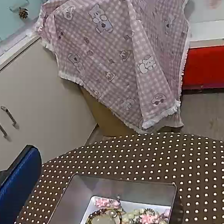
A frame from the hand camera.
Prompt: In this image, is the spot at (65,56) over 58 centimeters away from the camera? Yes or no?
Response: yes

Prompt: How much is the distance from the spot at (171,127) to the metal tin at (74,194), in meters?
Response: 1.067 meters

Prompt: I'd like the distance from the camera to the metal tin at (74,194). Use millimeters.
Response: 314 millimeters

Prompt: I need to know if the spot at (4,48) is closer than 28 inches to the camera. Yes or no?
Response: no

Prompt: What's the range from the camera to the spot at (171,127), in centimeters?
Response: 130.9 centimeters

